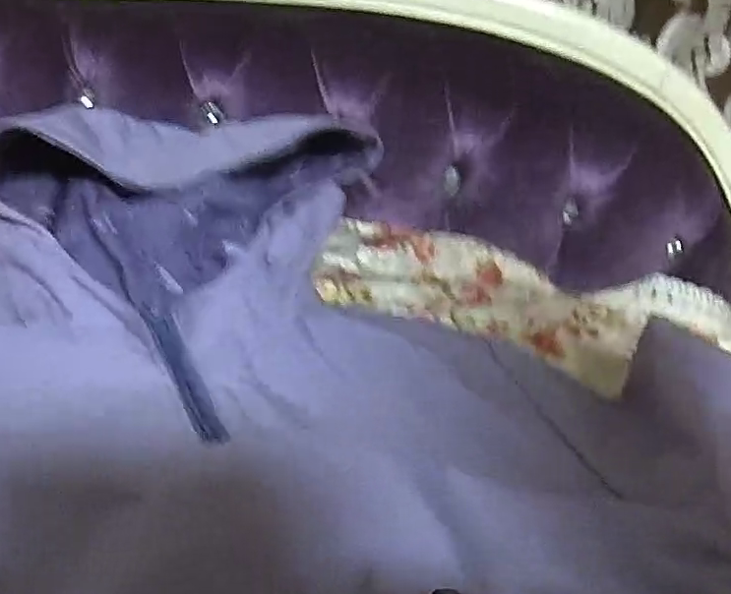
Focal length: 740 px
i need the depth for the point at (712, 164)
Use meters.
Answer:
0.561 m
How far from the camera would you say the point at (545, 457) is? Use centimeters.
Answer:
29.0 cm
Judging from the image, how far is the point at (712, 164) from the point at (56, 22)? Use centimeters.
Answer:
52.7 cm
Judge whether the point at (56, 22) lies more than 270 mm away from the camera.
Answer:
Yes
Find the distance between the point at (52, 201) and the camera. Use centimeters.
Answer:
34.9 cm
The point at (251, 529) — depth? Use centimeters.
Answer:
20.8 cm
